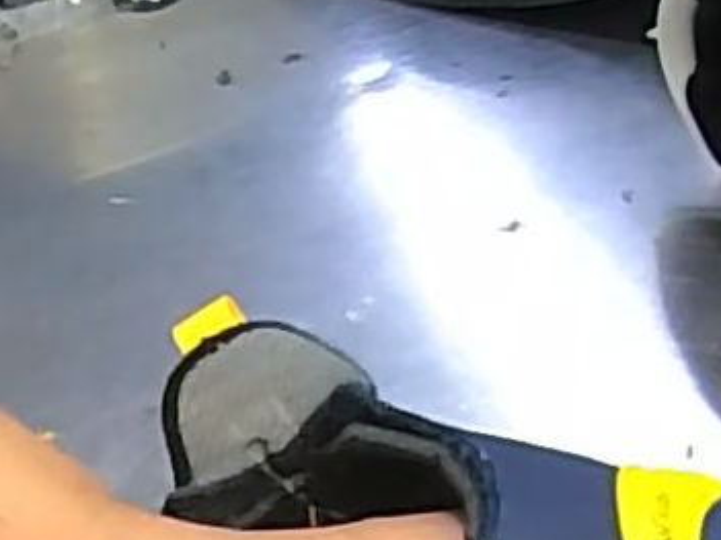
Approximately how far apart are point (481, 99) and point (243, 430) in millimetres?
259

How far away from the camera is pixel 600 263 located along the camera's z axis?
46.6 centimetres

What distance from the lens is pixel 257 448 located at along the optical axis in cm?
31.2

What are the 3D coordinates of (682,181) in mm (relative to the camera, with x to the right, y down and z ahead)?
(123, -34, 491)

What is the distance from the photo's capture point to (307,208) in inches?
19.76

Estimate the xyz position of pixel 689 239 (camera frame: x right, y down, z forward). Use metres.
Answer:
(0.119, -0.011, 0.470)

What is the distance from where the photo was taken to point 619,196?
1.601 feet

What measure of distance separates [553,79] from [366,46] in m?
0.085

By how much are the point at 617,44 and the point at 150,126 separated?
0.665ft

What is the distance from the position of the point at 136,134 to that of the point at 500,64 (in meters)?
0.158

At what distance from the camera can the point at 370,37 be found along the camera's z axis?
57.1 centimetres

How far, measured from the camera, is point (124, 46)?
585 mm

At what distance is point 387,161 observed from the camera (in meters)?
0.512

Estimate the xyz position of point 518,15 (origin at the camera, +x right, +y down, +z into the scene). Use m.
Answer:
(0.070, -0.113, 0.566)

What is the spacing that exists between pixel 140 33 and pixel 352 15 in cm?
9.7

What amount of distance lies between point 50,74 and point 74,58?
14mm

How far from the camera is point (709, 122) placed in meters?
0.471

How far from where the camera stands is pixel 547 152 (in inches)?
19.87
